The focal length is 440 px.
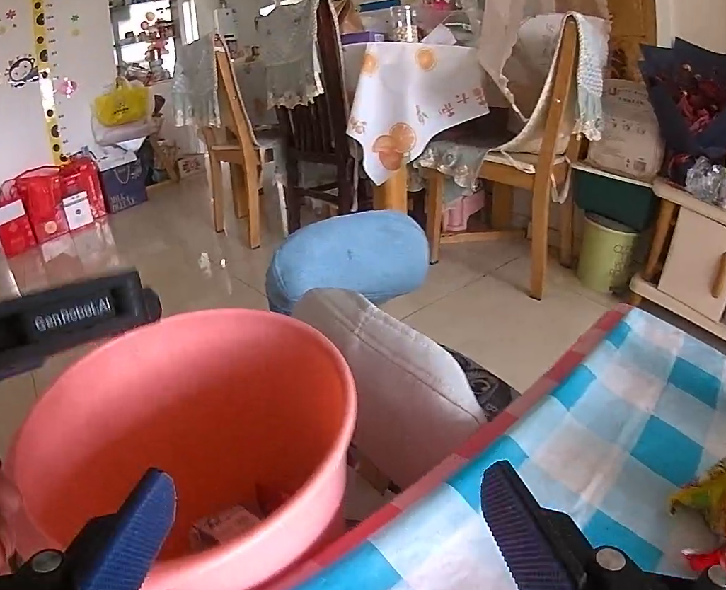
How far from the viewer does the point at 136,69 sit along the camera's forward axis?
2.619 metres

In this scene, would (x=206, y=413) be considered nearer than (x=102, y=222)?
Yes

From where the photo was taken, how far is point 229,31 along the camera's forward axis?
425.1 centimetres

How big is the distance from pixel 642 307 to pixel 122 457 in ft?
4.852

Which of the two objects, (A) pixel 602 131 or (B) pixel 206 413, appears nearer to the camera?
(B) pixel 206 413

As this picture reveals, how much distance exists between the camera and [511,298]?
4.407ft

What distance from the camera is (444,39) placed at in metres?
1.161

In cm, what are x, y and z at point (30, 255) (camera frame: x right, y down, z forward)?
(-199.4, -31.9, 206.0)

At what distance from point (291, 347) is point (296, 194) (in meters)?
1.451

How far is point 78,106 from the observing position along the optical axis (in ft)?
7.683

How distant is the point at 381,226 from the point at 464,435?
37.7 cm

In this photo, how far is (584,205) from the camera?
136.4 cm

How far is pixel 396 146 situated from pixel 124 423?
1098mm

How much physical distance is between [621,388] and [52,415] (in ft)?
1.386

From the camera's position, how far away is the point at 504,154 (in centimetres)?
121.6

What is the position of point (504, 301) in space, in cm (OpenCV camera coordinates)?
(45.3, 1.1, 133.6)

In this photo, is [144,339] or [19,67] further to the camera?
[19,67]

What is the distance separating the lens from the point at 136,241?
198.7cm

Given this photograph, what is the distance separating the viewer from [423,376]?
12.32 inches

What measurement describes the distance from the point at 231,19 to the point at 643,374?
17.845ft

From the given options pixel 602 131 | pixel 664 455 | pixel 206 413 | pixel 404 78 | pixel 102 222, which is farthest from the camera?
pixel 102 222

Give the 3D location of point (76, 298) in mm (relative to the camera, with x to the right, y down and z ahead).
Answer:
(-87, -2, 112)

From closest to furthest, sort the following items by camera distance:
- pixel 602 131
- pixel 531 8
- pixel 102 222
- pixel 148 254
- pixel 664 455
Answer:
pixel 664 455
pixel 602 131
pixel 531 8
pixel 148 254
pixel 102 222
